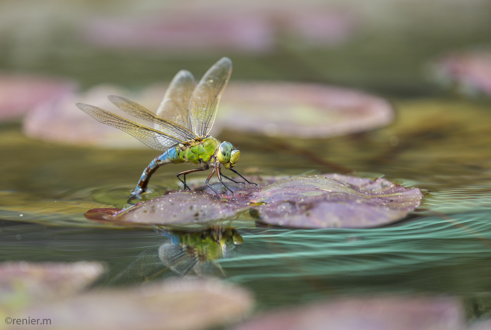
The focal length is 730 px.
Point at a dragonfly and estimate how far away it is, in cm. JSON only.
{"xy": [180, 126], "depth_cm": 27.1}
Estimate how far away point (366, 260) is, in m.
0.202
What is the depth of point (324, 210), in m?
0.203
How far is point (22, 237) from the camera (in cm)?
22.5
